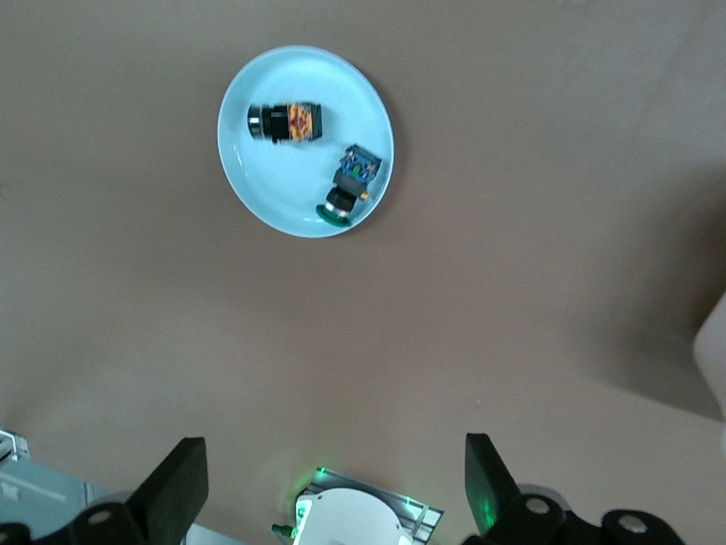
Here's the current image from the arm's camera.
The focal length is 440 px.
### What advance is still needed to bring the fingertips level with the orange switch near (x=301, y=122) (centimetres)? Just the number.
26.6

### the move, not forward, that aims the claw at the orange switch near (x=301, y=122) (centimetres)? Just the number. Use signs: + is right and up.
[-5.2, +18.6]

